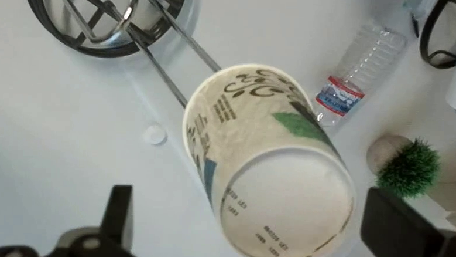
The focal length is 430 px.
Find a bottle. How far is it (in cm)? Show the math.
Pixel: (354, 77)
Edges: (339, 64), (376, 89)
Span in pixels = √((376 − 339)² + (89 − 64)²) = 45 px
Actual span ≈ 6.6 cm
Depth = focal length × actual span / span in pixels = 430 × 6.6 / 45 = 63.1 cm
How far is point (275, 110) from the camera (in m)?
0.209
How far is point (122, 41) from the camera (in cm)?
48.0
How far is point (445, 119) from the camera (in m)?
0.886
